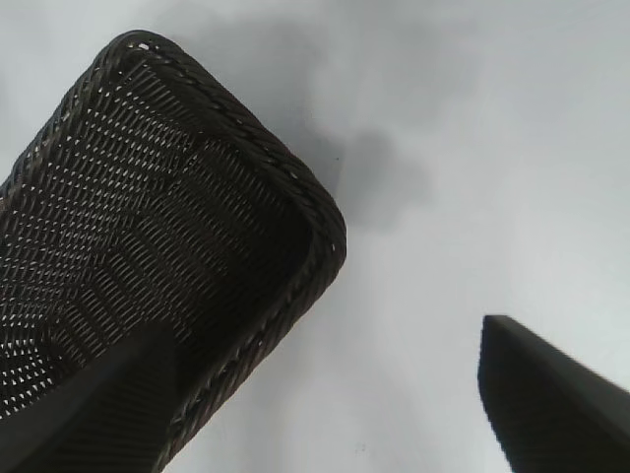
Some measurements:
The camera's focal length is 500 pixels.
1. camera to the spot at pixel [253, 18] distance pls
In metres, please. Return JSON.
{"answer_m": 0.398}
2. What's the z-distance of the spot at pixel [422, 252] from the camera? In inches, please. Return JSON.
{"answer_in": 13.2}
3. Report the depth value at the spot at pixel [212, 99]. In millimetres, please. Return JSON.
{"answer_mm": 294}
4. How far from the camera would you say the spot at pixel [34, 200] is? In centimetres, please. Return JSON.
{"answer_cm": 33.2}
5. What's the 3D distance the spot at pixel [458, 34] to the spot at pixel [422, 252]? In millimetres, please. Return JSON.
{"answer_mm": 152}
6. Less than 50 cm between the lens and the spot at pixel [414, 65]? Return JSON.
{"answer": true}
